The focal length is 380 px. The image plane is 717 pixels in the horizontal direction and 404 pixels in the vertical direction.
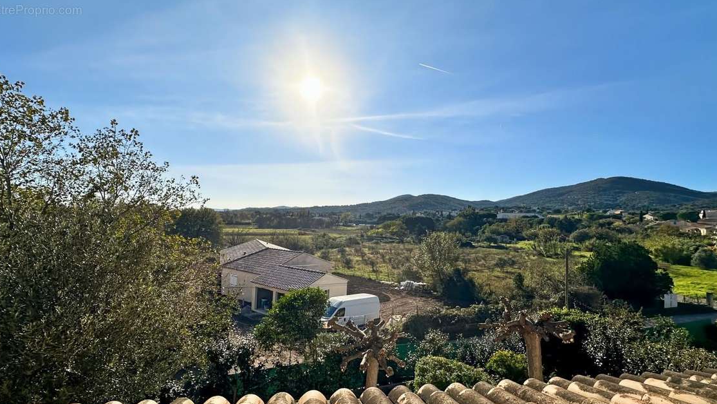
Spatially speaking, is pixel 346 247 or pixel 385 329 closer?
pixel 385 329

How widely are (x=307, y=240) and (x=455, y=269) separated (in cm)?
2523

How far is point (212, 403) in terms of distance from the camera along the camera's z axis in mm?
3314

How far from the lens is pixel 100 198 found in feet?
26.6

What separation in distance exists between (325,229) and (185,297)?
67.8 meters

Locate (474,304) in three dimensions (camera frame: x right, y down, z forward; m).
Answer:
(6.73, 5.98, 21.84)

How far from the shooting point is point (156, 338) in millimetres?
6291

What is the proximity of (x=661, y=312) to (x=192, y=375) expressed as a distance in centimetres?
2721

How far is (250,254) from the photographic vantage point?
1026 inches

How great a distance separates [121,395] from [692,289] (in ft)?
125

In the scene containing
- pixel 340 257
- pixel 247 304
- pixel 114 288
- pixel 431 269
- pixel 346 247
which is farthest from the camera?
pixel 346 247

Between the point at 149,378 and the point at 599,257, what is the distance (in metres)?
27.6

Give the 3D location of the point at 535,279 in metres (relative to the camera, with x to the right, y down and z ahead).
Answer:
(11.49, 5.07, 24.35)

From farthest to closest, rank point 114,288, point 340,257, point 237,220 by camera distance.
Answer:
point 237,220 > point 340,257 > point 114,288

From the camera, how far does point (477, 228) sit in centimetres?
6905

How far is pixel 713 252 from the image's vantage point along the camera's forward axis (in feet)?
133

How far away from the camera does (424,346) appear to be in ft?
39.0

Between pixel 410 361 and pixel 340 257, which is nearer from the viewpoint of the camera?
pixel 410 361

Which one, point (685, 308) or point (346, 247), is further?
point (346, 247)

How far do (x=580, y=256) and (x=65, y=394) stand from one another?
41.1 meters

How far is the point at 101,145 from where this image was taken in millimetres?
8698

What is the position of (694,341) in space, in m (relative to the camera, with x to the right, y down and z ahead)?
(15.66, 6.50, 17.55)

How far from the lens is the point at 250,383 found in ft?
31.3
